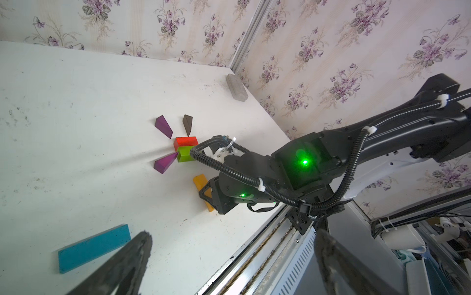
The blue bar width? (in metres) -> My estimate is 0.034 metres.
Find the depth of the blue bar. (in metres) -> Looks like 0.266 metres.
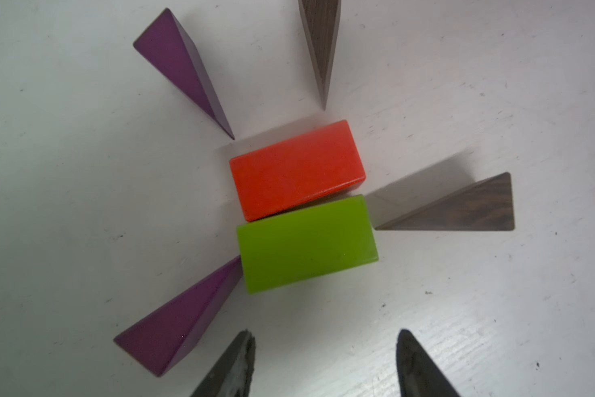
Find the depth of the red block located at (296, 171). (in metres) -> Looks like 0.128 metres.
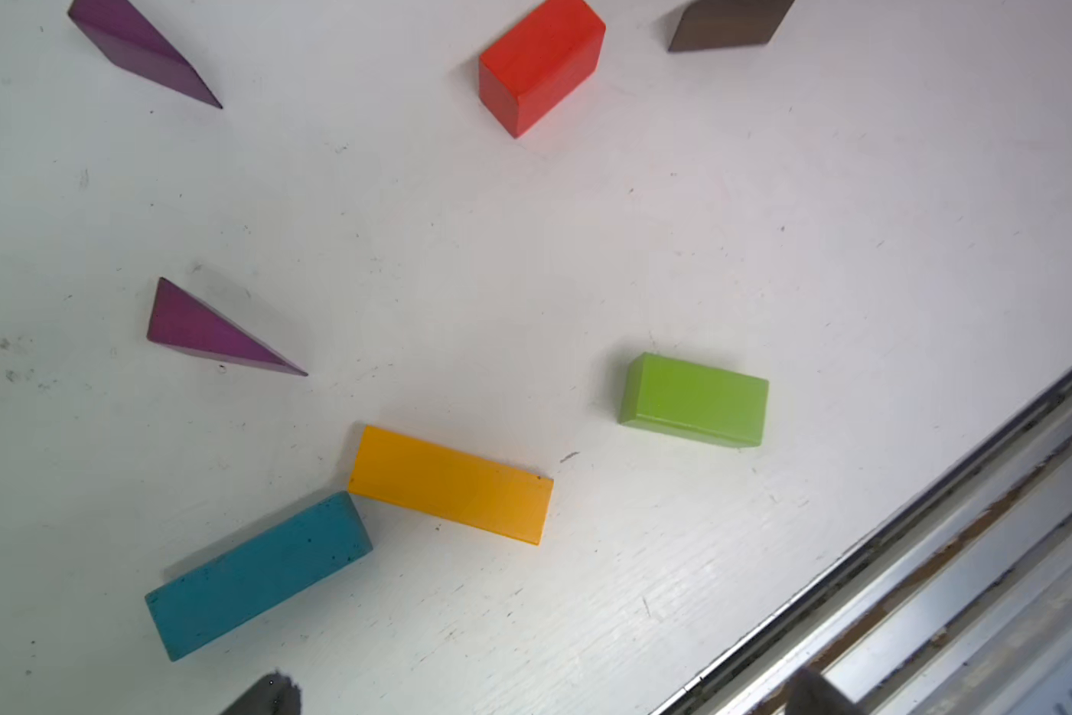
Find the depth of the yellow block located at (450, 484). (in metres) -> Looks like 0.234 metres.
